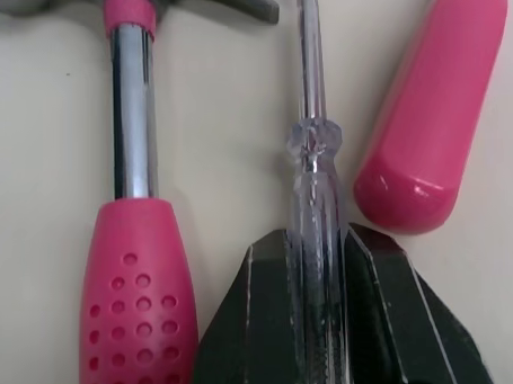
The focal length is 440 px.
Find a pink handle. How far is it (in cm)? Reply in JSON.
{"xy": [410, 172], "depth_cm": 8.6}
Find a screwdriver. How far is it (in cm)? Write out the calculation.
Position in the image: (318, 231)
Edges: (292, 208), (342, 204)
Size in pixels = √((342 - 292)² + (208 - 204)²) = 50 px
True size ≈ 1.1 cm
Depth = focal length · true size / size in pixels = 440 · 1.1 / 50 = 9.7 cm
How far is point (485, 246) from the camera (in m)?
0.099
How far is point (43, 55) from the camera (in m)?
0.106
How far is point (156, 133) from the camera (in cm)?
10.4
